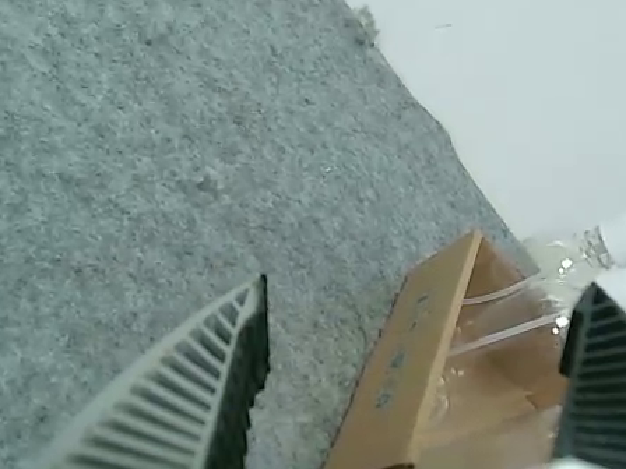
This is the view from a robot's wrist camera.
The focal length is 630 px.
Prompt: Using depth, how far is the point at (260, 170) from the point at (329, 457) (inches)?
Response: 5 inches

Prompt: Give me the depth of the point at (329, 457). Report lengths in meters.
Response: 0.23 meters

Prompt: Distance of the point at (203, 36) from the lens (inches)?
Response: 12 inches

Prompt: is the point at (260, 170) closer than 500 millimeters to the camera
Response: yes

